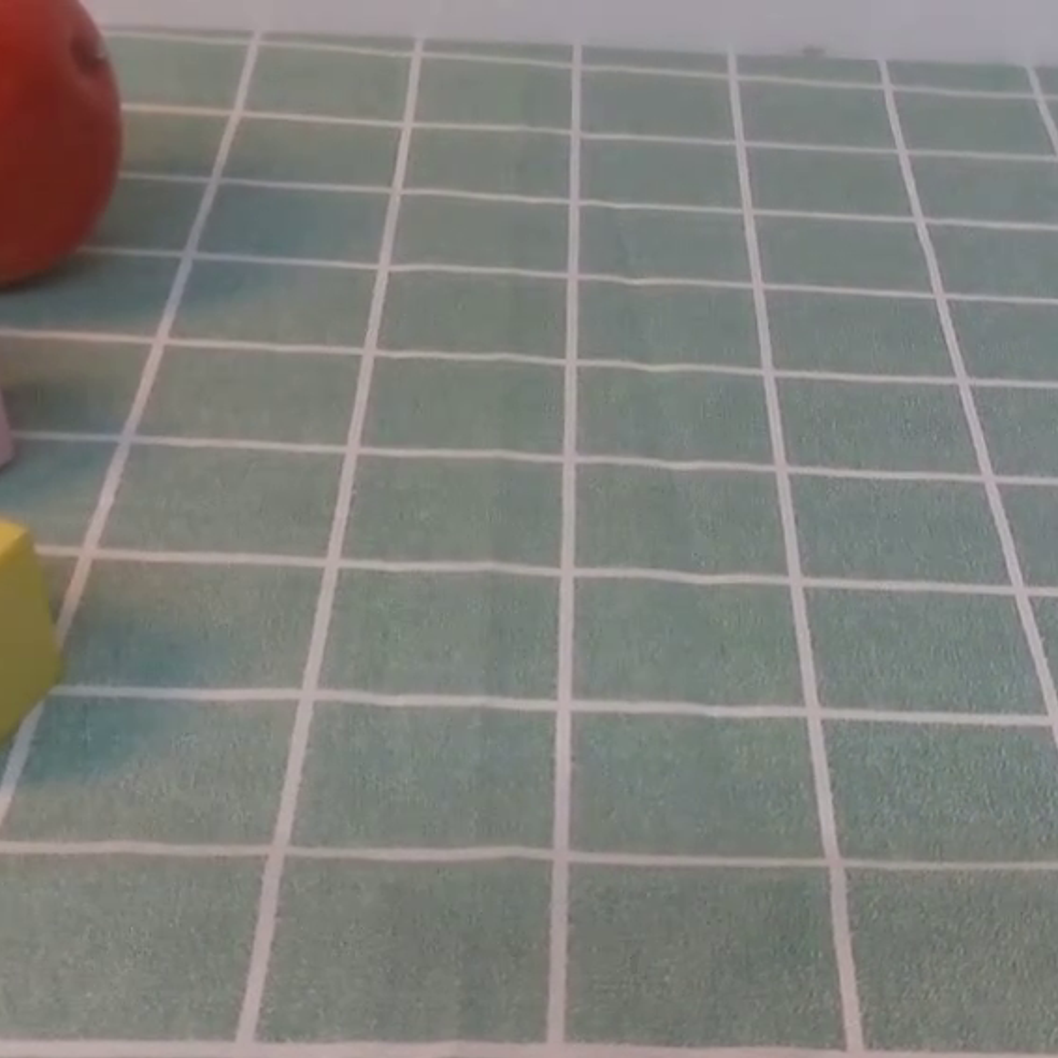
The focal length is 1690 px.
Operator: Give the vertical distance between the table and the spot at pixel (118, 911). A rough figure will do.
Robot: Its height is 0cm.
